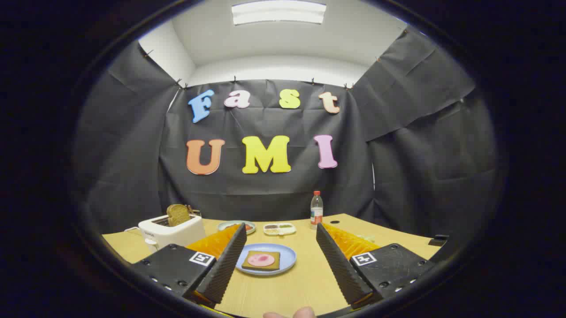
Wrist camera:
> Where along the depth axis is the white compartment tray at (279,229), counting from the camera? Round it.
Its depth is about 65 cm.
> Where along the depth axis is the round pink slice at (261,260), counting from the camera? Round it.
Its depth is about 30 cm.
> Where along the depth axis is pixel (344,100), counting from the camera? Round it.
Its depth is about 122 cm.
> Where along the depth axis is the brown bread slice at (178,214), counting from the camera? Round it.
Its depth is about 28 cm.
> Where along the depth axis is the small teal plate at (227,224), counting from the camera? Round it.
Its depth is about 68 cm.
